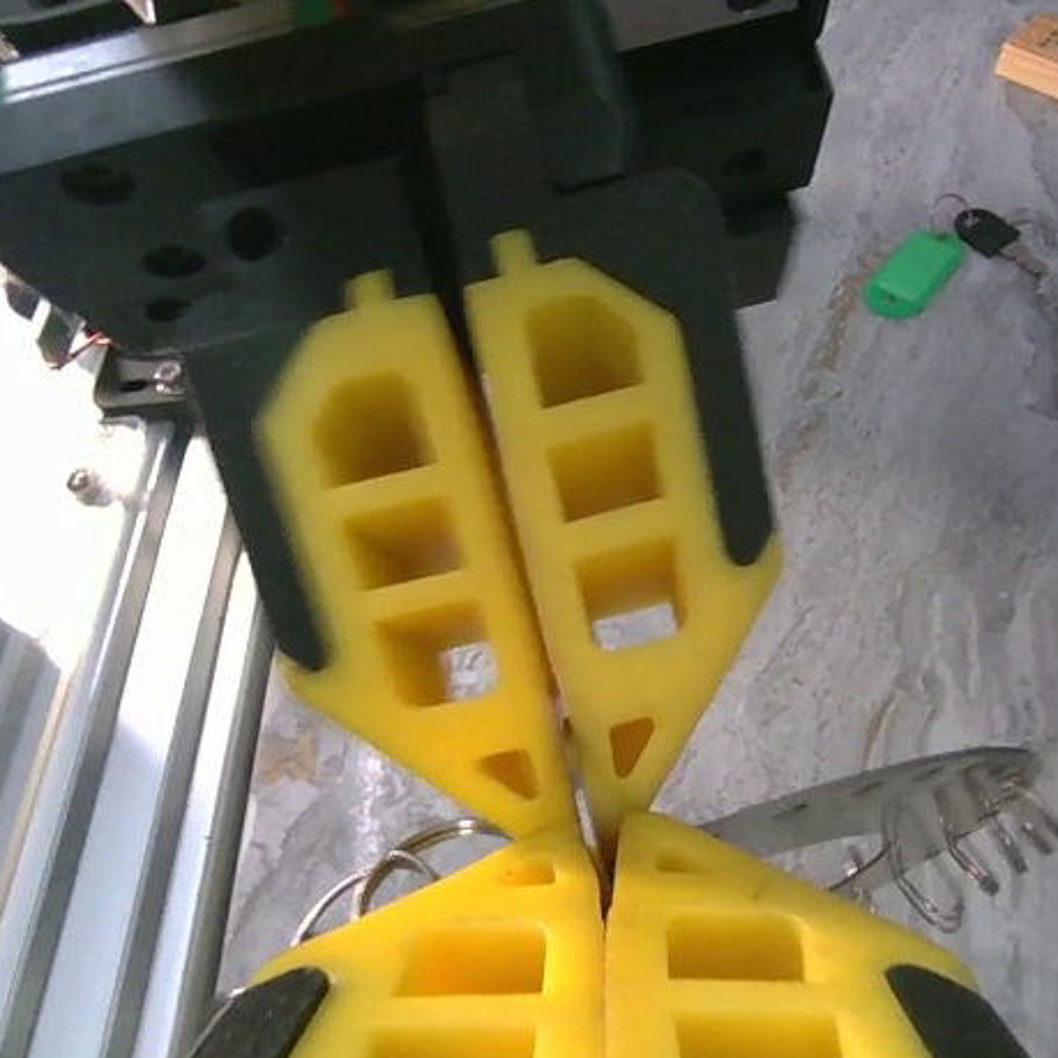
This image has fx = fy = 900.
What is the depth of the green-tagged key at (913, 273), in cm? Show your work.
True span ~ 2.3 cm
Edges: (889, 254), (936, 291)
Span in pixels = sqrt((936 - 889)**2 + (291 - 254)**2) = 60 px
Distance from the camera = focal length * true span / span in pixels = 900 * 2.3 / 60 = 34.5 cm
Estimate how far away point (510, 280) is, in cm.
8.5
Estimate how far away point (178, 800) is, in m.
0.263
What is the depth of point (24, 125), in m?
0.086
